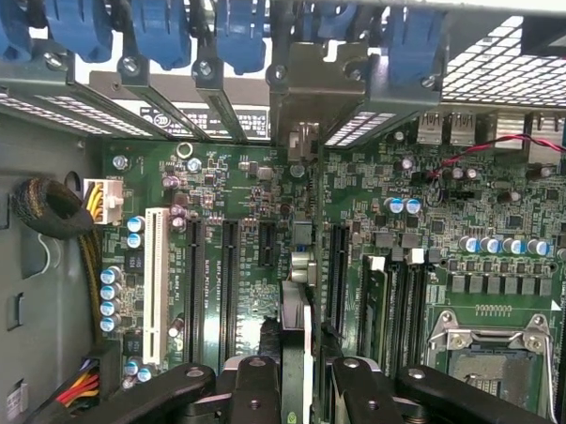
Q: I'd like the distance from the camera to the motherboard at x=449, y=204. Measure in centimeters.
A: 21.5 cm
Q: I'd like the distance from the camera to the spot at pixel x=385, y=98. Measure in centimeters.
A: 10.3 cm
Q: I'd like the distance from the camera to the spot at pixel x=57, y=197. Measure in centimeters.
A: 16.1 cm
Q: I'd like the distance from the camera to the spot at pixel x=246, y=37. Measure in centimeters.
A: 8.9 cm
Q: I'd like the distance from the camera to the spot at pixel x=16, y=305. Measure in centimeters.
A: 15.2 cm
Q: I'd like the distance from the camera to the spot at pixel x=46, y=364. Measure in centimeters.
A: 17.3 cm
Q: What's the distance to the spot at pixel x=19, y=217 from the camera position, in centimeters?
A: 14.6 cm
